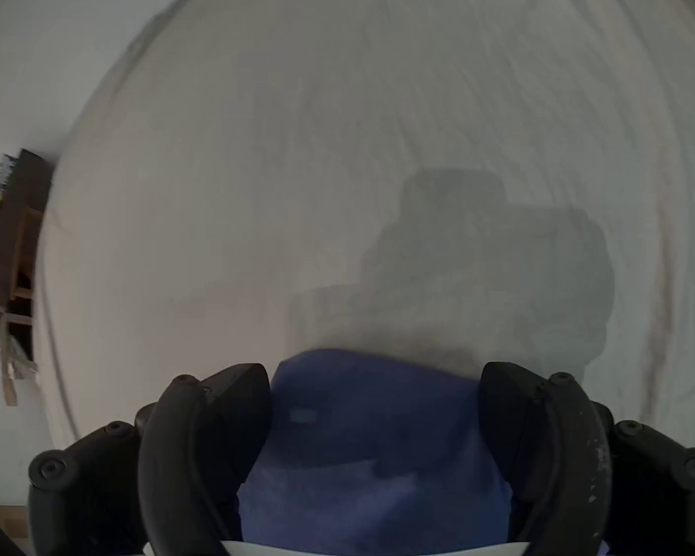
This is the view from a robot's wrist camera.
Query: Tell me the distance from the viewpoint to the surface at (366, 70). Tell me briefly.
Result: In camera coordinates, the surface at (366, 70) has a depth of 0.121 m.
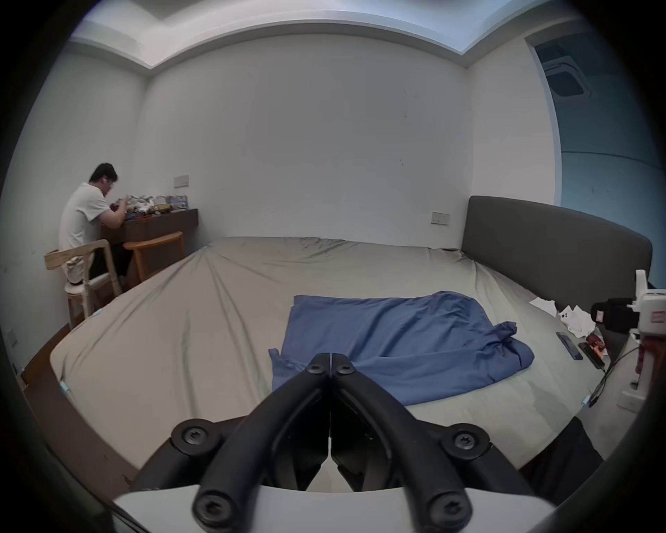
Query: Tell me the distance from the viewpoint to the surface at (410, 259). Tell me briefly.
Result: In camera coordinates, the surface at (410, 259) has a depth of 1.154 m.
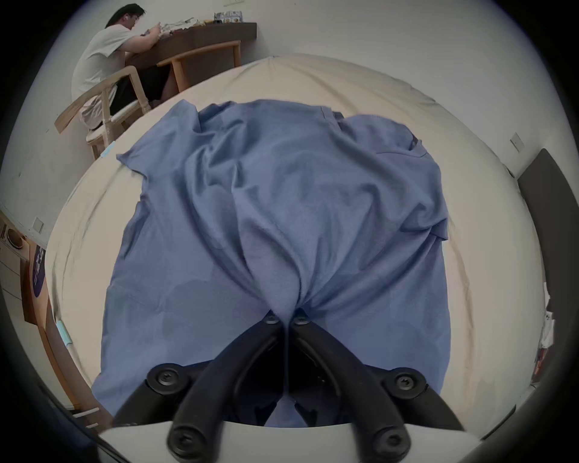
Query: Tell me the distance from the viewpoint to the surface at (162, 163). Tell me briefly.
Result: In camera coordinates, the surface at (162, 163) has a depth of 0.158 m.
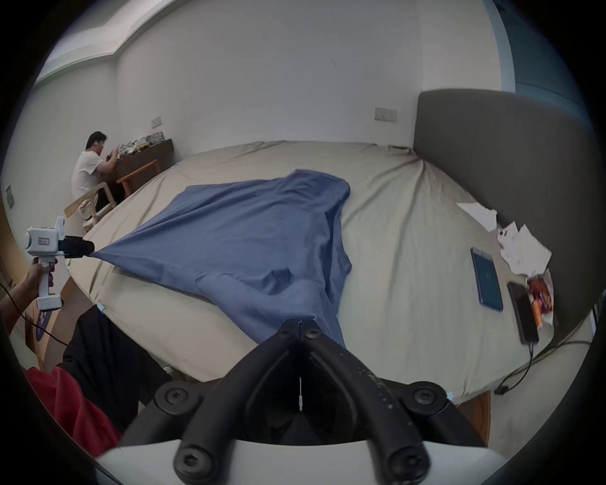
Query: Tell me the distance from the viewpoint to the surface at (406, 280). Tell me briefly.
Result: In camera coordinates, the surface at (406, 280) has a depth of 0.274 m.
